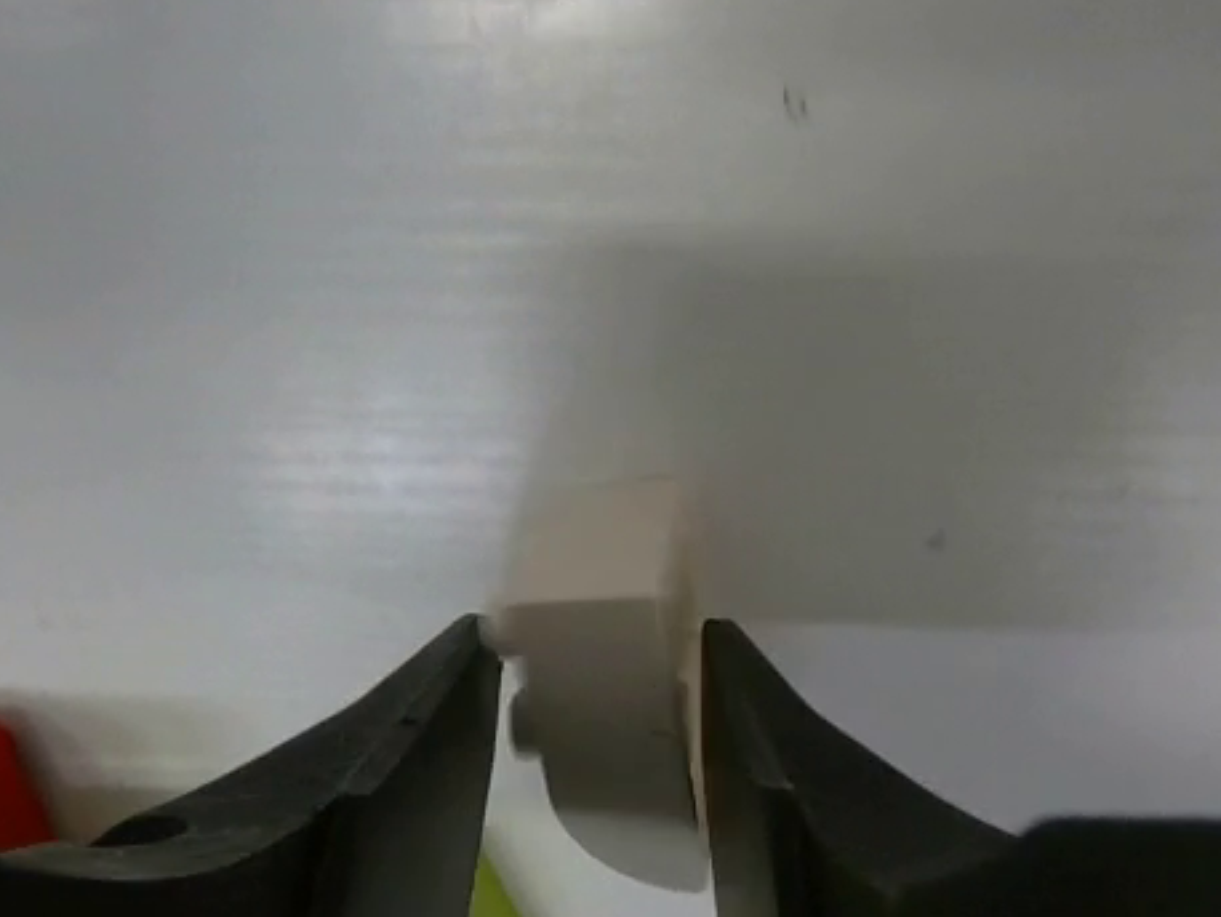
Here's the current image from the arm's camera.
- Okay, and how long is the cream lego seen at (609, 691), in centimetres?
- 5.3 centimetres
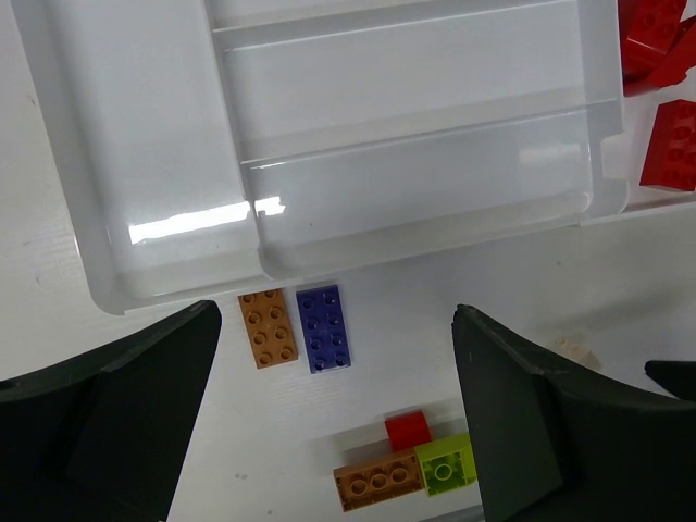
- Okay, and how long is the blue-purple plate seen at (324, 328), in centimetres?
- 6.3 centimetres
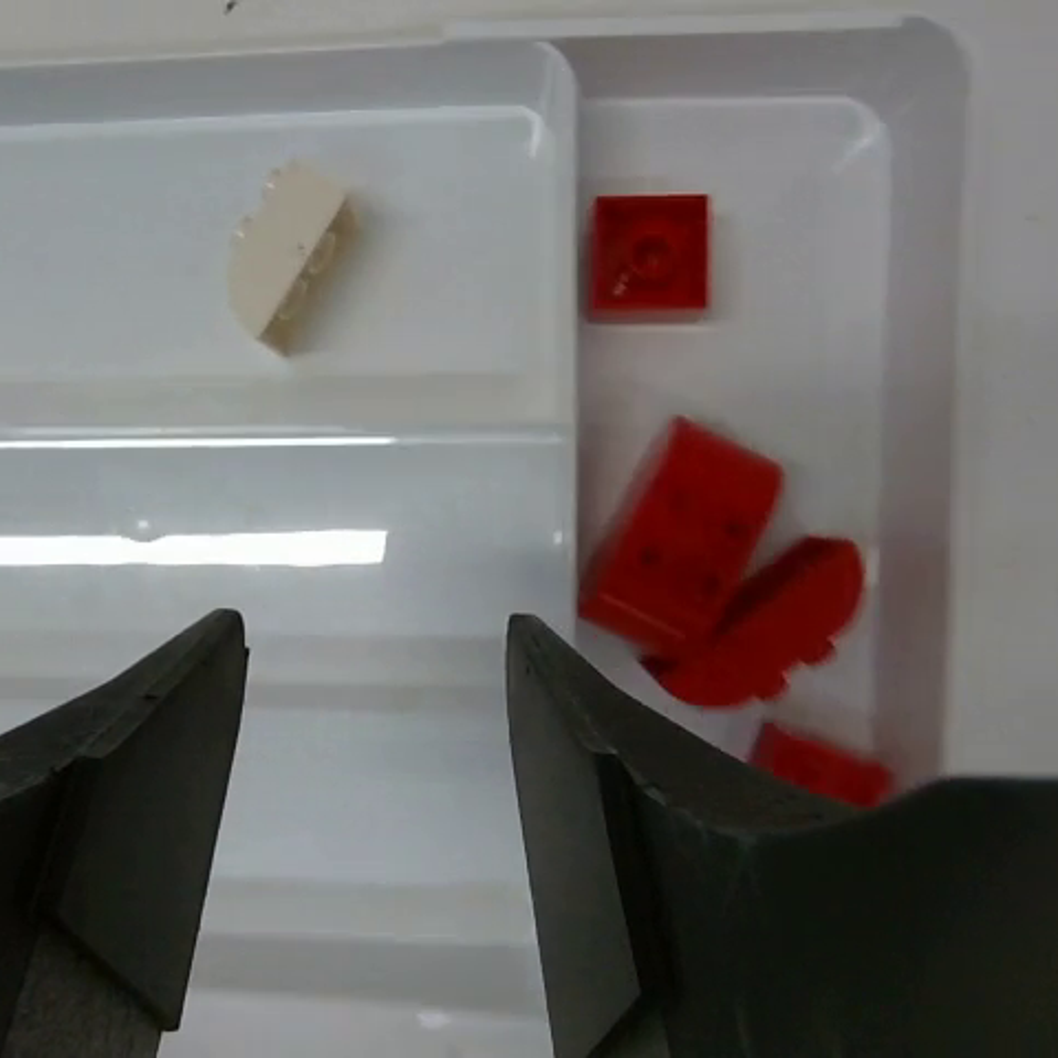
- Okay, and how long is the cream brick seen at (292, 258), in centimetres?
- 4.8 centimetres
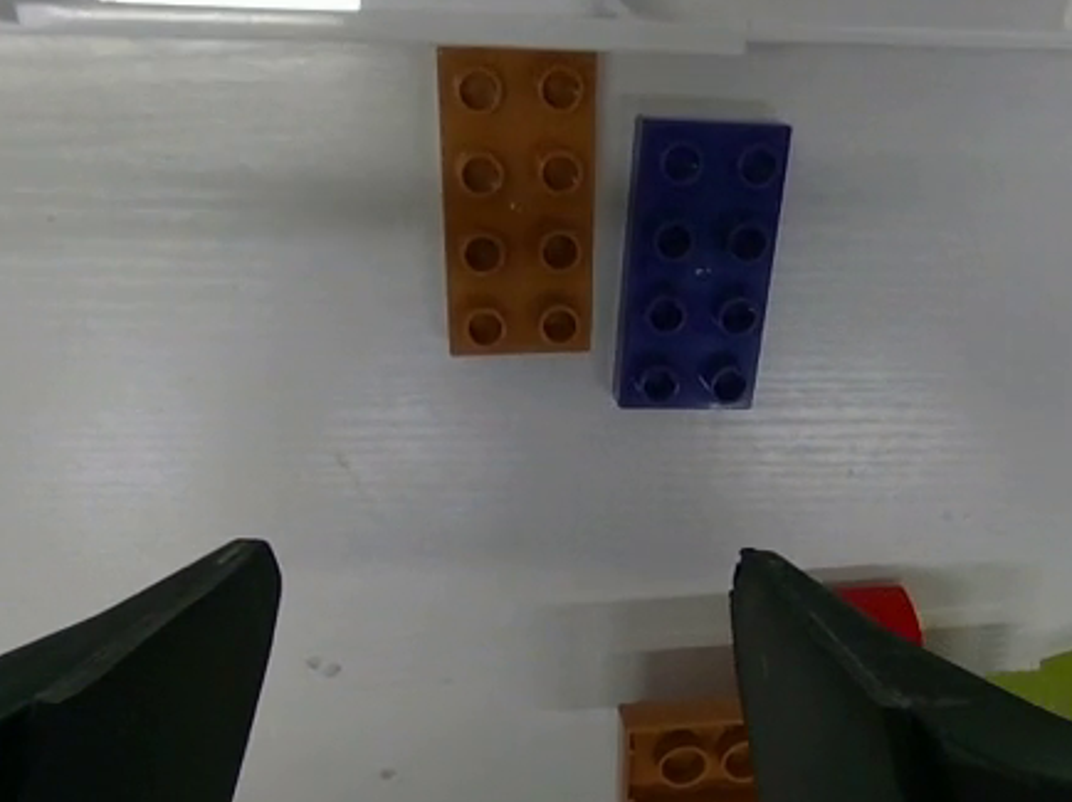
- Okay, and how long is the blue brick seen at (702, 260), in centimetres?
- 6.3 centimetres
